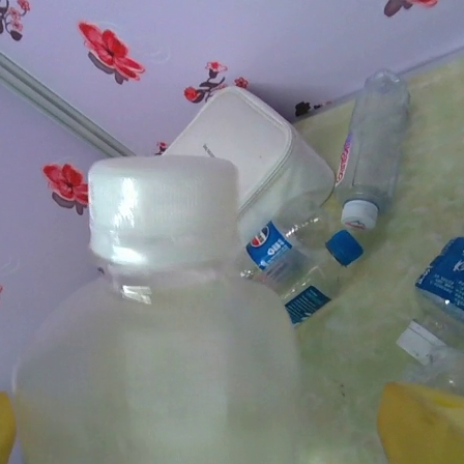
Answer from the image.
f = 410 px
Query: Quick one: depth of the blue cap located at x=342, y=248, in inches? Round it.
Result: Seen from the camera, the blue cap located at x=342, y=248 lies at a depth of 15 inches.
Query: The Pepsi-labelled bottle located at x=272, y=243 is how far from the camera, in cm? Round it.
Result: The camera is separated from the Pepsi-labelled bottle located at x=272, y=243 by 42 centimetres.
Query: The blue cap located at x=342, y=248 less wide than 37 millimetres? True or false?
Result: True.
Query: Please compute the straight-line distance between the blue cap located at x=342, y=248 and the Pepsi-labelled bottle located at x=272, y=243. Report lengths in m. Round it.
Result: The real-world distance between the blue cap located at x=342, y=248 and the Pepsi-labelled bottle located at x=272, y=243 is approximately 0.07 metres.
